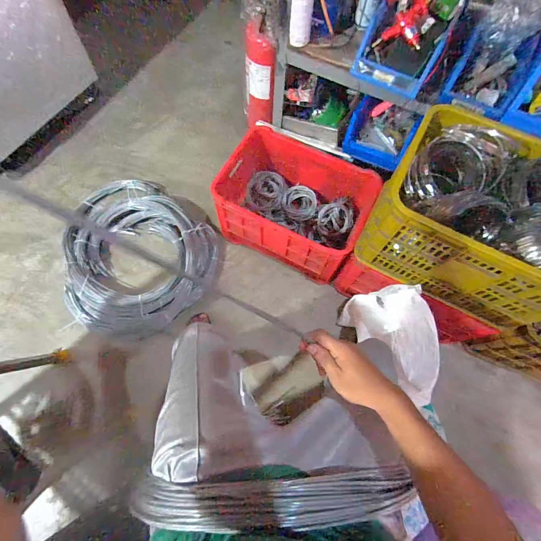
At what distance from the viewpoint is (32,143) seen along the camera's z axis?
1424 millimetres

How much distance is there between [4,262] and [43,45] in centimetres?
92.5

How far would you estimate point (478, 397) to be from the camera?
1.319 meters

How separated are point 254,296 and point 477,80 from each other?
1.021 metres

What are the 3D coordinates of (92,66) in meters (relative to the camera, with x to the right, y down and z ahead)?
(-0.856, -0.981, 1.465)

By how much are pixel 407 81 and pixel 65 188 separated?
1621mm

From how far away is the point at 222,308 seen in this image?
126.5 centimetres

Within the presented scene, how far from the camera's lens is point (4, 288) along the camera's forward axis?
1320 mm

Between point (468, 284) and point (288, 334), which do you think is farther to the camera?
point (288, 334)

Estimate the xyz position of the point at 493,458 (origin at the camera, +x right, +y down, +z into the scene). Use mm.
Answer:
(949, 800, 1300)

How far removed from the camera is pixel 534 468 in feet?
3.956

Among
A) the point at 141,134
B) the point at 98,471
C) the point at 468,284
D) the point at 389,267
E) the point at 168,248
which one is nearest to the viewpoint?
the point at 468,284

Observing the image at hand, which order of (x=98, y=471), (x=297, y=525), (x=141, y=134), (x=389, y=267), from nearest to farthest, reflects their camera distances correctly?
(x=297, y=525)
(x=389, y=267)
(x=98, y=471)
(x=141, y=134)

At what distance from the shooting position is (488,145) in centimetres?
72.1

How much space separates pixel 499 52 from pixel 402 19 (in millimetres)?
267

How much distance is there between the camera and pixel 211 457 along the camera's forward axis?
466mm

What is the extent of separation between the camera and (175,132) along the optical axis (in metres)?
1.711

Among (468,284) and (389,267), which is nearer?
(468,284)

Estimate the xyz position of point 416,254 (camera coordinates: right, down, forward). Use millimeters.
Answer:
(387, -42, 810)

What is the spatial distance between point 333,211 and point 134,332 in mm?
913

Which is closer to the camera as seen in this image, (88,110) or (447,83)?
(447,83)

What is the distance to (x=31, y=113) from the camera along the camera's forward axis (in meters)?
1.365

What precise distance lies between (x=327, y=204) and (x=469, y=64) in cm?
59.4
